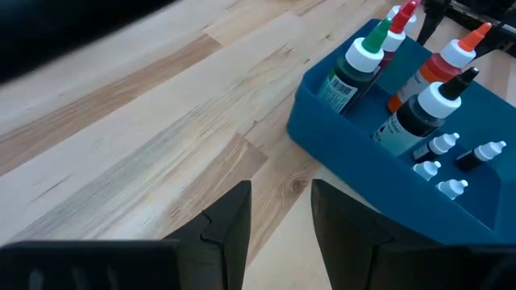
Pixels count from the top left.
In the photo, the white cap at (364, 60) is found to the right of the gripper.
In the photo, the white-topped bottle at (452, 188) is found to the right of the gripper.
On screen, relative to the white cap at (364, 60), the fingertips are lower.
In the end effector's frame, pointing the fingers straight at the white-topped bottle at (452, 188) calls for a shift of 166 mm right and 61 mm down.
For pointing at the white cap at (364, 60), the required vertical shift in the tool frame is up.
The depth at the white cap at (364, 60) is 214 mm.
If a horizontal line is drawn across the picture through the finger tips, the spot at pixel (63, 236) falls below it.
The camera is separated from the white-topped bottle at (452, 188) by 237 mm.
